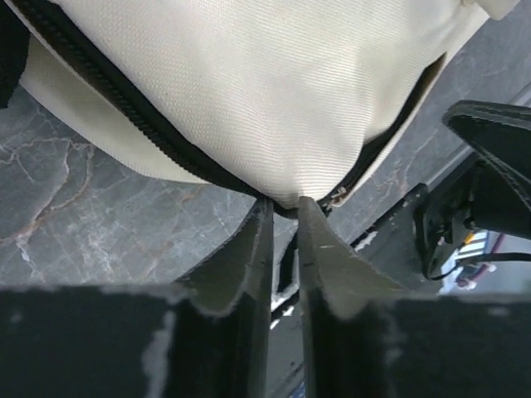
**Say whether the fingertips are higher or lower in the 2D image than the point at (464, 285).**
The fingertips are higher in the 2D image.

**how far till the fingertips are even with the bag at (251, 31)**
3.7 cm forward.

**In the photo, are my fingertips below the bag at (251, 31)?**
Yes.

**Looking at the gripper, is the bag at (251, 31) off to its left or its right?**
Looks like left.

